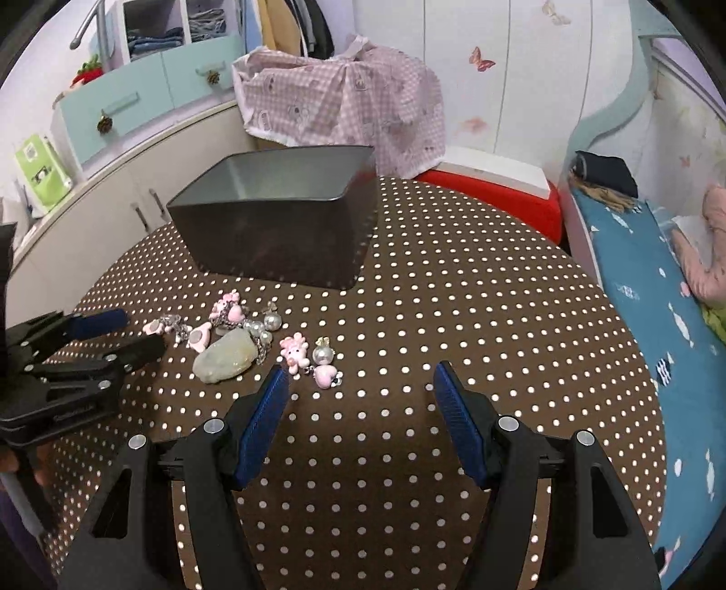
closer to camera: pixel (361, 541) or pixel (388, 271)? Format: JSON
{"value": "pixel (361, 541)"}

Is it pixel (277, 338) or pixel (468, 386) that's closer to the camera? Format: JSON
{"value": "pixel (468, 386)"}

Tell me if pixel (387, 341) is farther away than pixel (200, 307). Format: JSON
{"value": false}

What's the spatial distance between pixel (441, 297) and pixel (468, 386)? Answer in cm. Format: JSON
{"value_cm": 6.3}

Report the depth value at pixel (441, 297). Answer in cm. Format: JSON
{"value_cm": 17.9}

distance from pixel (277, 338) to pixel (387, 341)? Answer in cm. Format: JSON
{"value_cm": 6.7}

